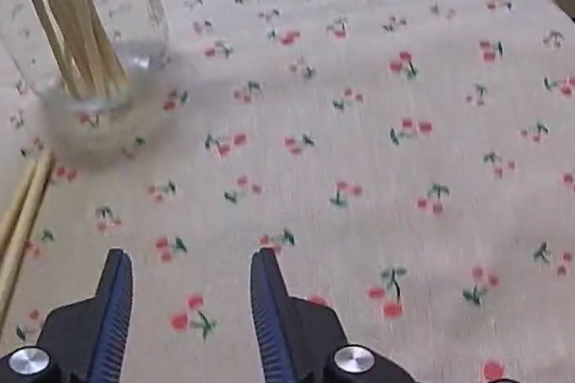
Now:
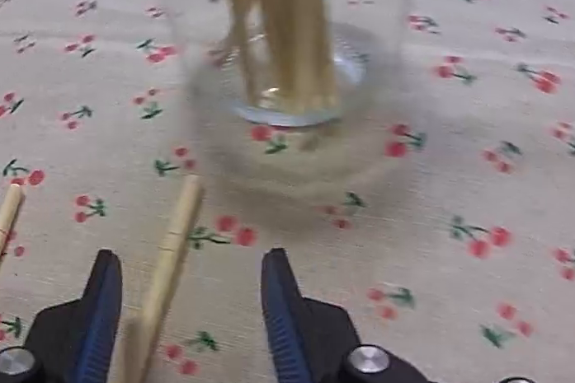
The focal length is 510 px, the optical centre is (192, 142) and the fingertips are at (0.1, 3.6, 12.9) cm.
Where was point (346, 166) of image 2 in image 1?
[136, 123]
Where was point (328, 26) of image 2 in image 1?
[111, 43]
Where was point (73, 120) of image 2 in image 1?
out of view
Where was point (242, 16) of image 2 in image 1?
[57, 46]
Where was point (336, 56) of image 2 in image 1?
[126, 61]
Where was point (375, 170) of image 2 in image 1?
[155, 121]
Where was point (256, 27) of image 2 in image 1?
[65, 51]
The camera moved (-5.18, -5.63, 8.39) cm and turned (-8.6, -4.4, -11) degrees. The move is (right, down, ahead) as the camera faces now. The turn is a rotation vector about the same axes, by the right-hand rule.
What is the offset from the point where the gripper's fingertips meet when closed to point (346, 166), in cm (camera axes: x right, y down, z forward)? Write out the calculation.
In image 1: (136, 123)
Lens distortion: small
Without the rotation = (136, 123) rotated by (8.6, 4.4, 11) degrees = (187, 39)
Shift in x = 187 - 346 = -159 px
Pixels from centre = 187 - 192 = -5 px
Depth = (focal length * move right - pixels from centre * move ahead) / shift = (510 * (-5.18) - (-5) * 8.39) / (-159) = (-2641.8 - (-41.95)) / (-159) = -2599.85 / (-159) = 16.4 cm
Right of the camera ~ 5.1 cm
Down from the camera ~ 0.8 cm
From the fingertips = (right, down, depth) - fingertips = (5.1, 0.8, 16.4) - (0.1, 3.6, 12.9) = (5.0, -2.8, 3.5) cm
Would the fingertips close on that exact spot? no
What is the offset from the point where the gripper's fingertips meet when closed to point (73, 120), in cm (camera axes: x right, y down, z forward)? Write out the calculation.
In image 1: out of view, so can't triangulate
Depth ~ 19.4 cm
Right of the camera ~ -4.7 cm
Down from the camera ~ -0.9 cm
From the fingertips = (right, down, depth) - fingertips = (-4.7, -0.9, 19.4) - (0.1, 3.6, 12.9) = (-4.8, -4.5, 6.5) cm
Would the fingertips close on that exact spot? no
